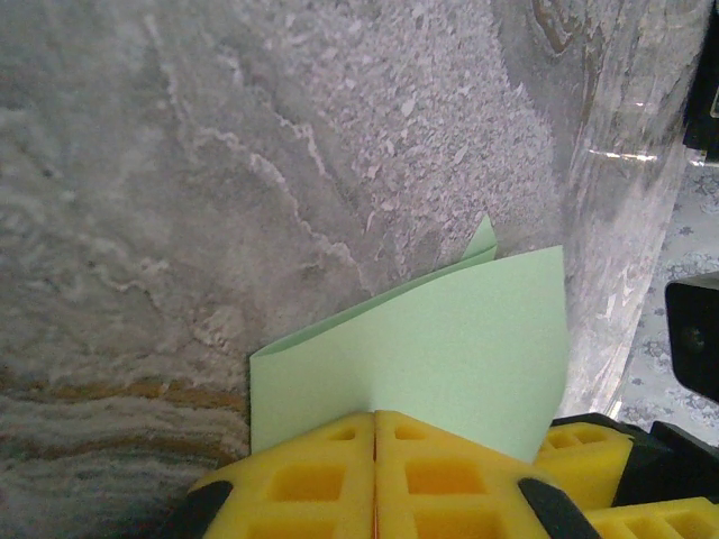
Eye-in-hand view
How far is the spot at pixel (x=284, y=367) located from the spot at pixel (x=408, y=418) in mm?
approximately 28 millimeters
Can you tell how far the spot at pixel (x=408, y=418) is from the camera in mm?
approximately 85 millimeters
Let me check the distance from the spot at pixel (x=625, y=329) to the spot at pixel (x=545, y=259). (in mm)
approximately 352 millimeters
Is the spot at pixel (x=625, y=329) or the spot at pixel (x=255, y=393) the nearer one?
the spot at pixel (x=255, y=393)
From the camera, how far is the spot at pixel (x=247, y=118) in mm?
approximately 54 millimeters
Any idea how far the spot at pixel (x=247, y=118) is from the spot at pixel (x=255, y=393) in mm?
approximately 40 millimeters
